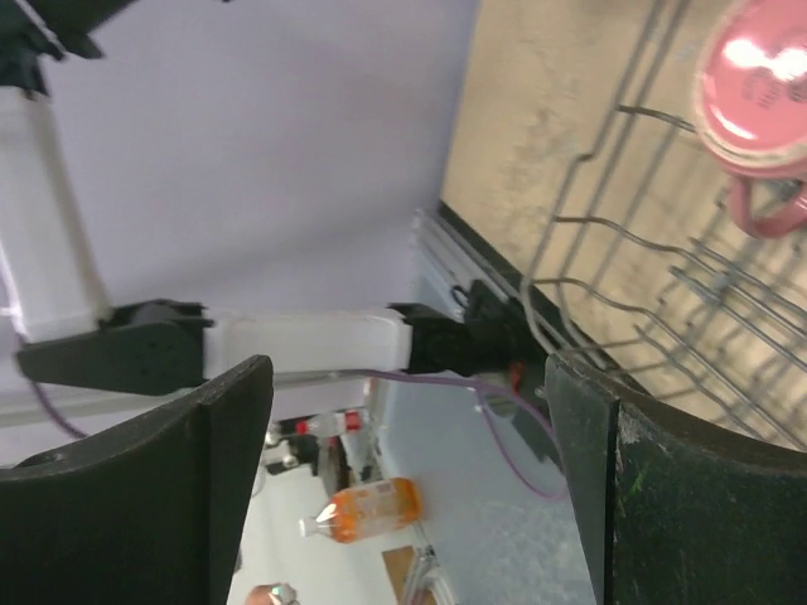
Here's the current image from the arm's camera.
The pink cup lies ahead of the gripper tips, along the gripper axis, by 4.7 inches.
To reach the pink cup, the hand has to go right.
